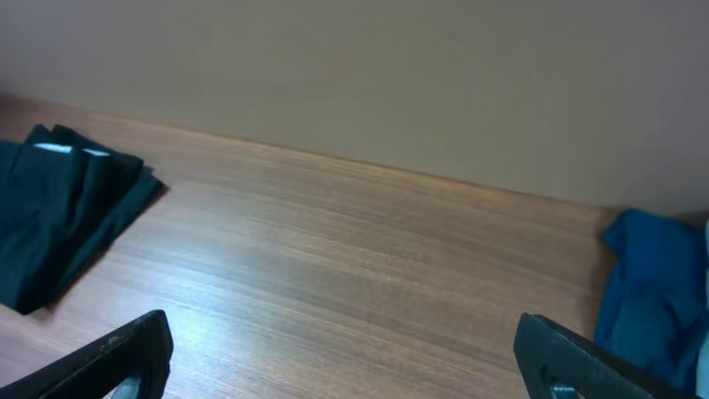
Query: How far must I translate sideways so my jaws align with the blue garment at (x=654, y=316) in meters? No need to be exact.
Result: right 0.31 m
Query: How far does the hand need to go straight ahead to be even with the blue garment at (x=654, y=316) in meters? No need to be exact.
Result: approximately 0.21 m
